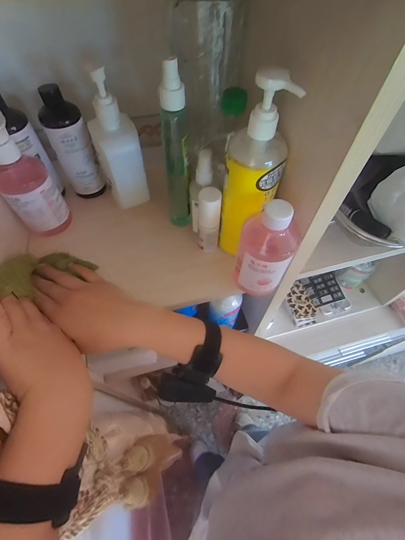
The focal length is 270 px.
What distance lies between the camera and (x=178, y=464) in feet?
3.837

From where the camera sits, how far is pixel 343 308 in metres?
0.684

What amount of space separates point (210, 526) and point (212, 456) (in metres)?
0.989

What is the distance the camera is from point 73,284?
350 millimetres

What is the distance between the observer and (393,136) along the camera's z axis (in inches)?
13.53

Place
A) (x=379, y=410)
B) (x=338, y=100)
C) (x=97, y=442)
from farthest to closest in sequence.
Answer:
(x=97, y=442), (x=379, y=410), (x=338, y=100)

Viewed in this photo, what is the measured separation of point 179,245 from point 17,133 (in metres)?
0.261

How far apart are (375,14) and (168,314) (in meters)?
0.303

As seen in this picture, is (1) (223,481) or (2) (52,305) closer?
(2) (52,305)

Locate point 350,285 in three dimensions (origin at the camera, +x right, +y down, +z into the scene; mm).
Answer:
(392, 41, 709)

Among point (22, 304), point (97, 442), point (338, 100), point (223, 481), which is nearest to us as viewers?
point (338, 100)

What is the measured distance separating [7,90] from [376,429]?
2.104 feet

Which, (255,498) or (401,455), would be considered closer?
(401,455)

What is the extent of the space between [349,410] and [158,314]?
221 millimetres

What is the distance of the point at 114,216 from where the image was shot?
0.458 meters

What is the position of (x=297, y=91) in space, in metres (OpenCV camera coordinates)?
(0.076, -0.141, 0.211)

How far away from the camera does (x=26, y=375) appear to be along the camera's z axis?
23.3cm

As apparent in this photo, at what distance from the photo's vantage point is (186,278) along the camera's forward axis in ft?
1.300

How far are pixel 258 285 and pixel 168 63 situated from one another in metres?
0.259

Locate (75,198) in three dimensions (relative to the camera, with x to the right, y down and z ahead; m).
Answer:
(-0.219, -0.123, 0.463)

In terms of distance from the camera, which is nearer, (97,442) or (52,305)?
(52,305)

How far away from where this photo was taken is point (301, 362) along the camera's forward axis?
0.338 meters

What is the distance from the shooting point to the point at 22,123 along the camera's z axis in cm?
35.8
